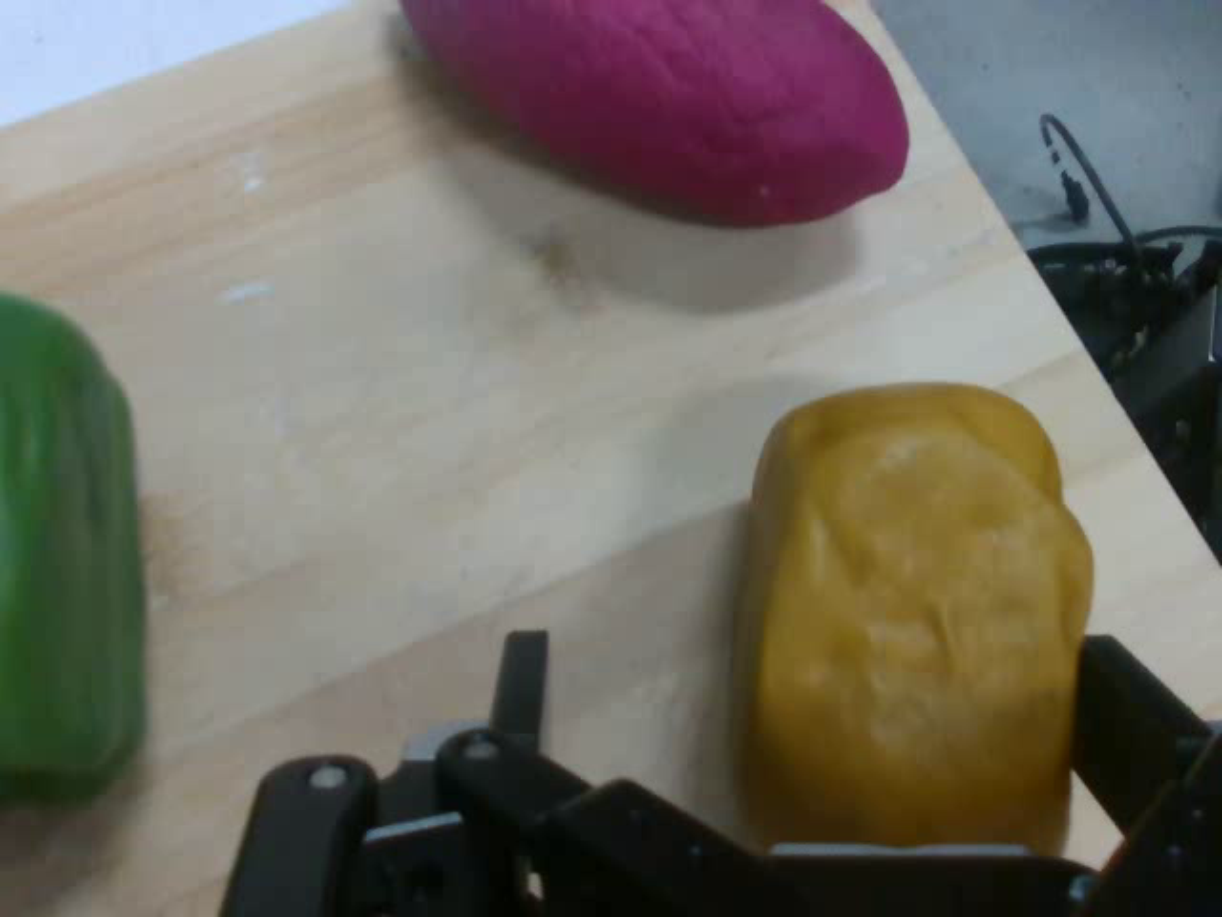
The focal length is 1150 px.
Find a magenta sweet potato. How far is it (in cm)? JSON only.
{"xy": [671, 96], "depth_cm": 22.1}
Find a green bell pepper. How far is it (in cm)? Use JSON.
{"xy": [58, 575], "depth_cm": 16.4}
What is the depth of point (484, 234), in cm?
25.3
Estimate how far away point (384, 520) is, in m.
0.232
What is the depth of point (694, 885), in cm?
9.9
